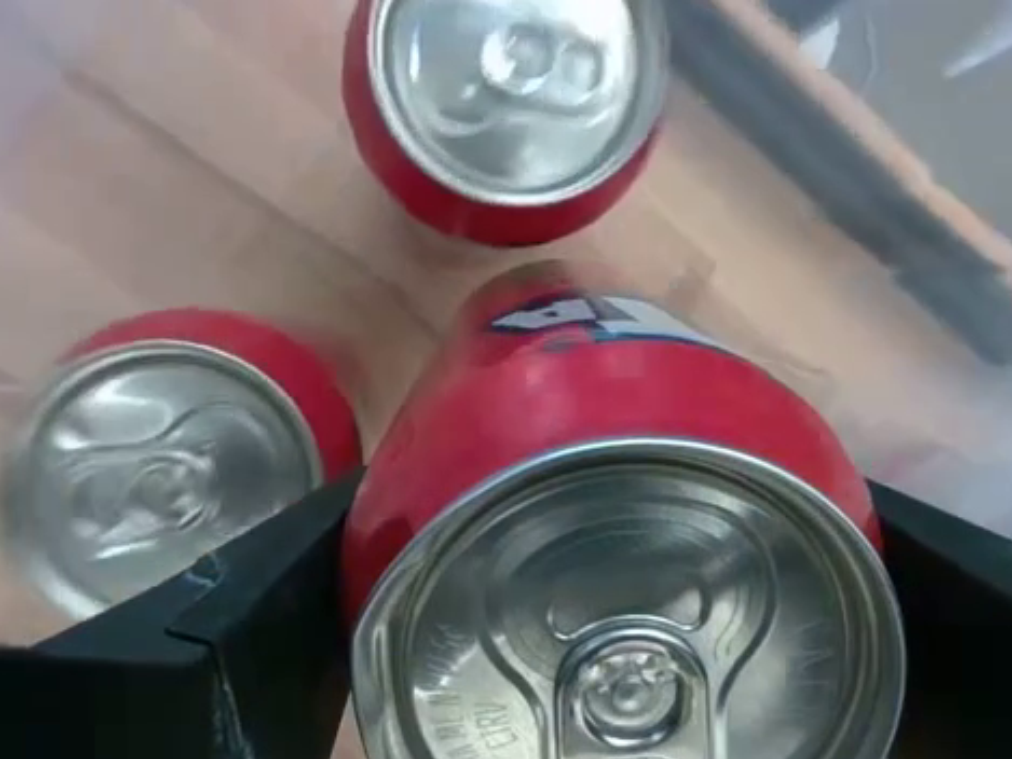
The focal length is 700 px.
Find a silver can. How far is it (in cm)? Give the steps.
Position in the image: (633, 615)
Opposite edges: (367, 608), (896, 608)
Apparent size = 896 − 367 = 529 px
True size ≈ 5.6 cm
Depth = focal length × true size / apparent size = 700 × 5.6 / 529 = 7.4 cm
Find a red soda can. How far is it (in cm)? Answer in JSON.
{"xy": [190, 423], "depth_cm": 12.1}
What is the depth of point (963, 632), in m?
0.07
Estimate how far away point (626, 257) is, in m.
0.26
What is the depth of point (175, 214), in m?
0.23
